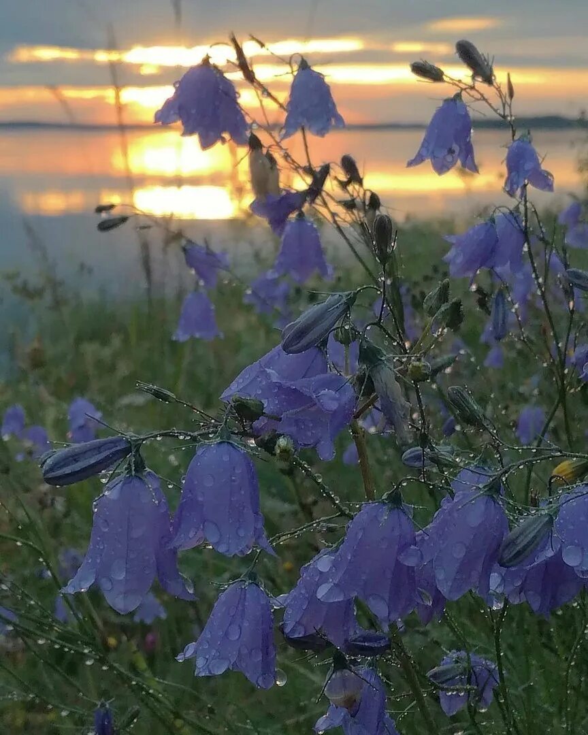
From the viewpoint of this photo, the drooping blue flower located at (130, 545) is 19cm away.
At full length, the drooping blue flower located at (130, 545) measures close to 2cm.
